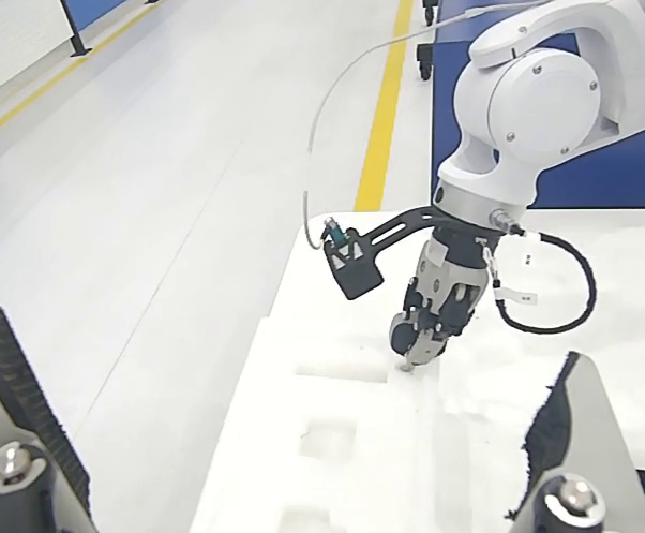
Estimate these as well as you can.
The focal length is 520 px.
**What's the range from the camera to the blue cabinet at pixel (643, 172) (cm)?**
78.1

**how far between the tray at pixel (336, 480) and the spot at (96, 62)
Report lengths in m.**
4.115

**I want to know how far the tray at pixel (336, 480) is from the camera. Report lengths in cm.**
43.9

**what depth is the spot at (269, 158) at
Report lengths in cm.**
230.7

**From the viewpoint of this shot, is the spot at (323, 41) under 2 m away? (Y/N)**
N

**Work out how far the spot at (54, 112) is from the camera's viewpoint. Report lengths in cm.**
317.2

